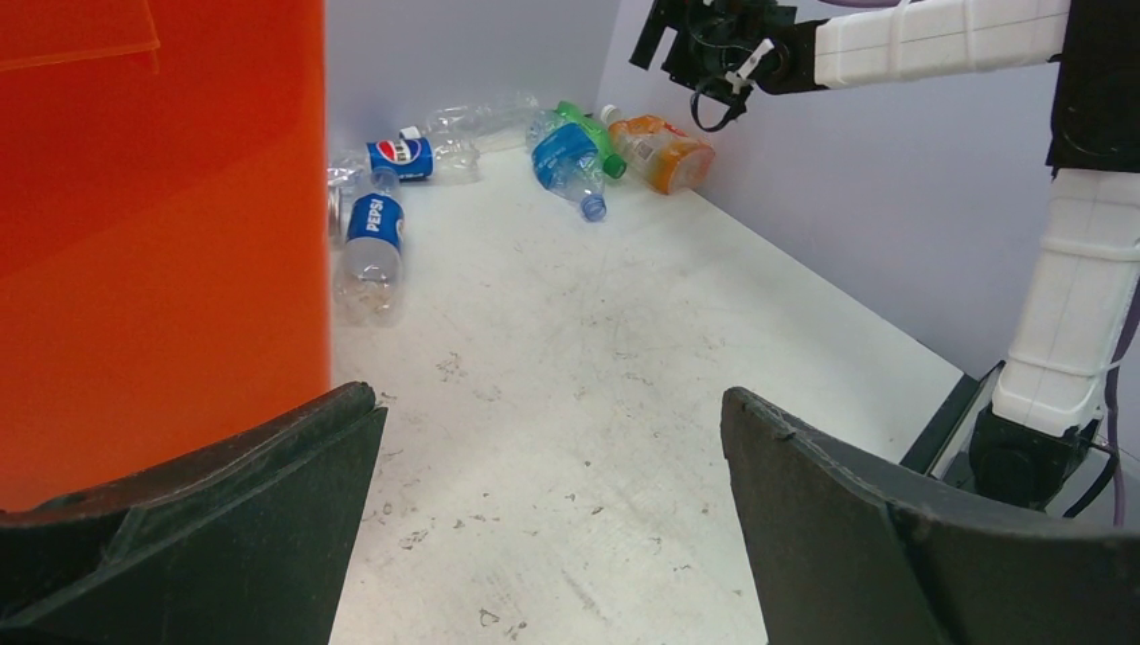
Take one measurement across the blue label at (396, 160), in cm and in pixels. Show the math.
Physical span ≈ 7.5 cm
Opposite edges: (371, 162), (432, 158)
Apparent span = √((432 − 371)² + (162 − 158)²) = 61 px
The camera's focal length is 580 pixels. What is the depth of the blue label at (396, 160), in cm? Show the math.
Distance = focal length × physical span / apparent span = 580 × 7.5 / 61 = 71.3 cm
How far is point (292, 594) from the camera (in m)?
0.103
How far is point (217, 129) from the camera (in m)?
0.235
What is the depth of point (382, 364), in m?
0.542
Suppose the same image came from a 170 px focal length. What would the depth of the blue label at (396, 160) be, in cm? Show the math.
Distance = focal length × physical span / apparent span = 170 × 7.5 / 61 = 20.9 cm
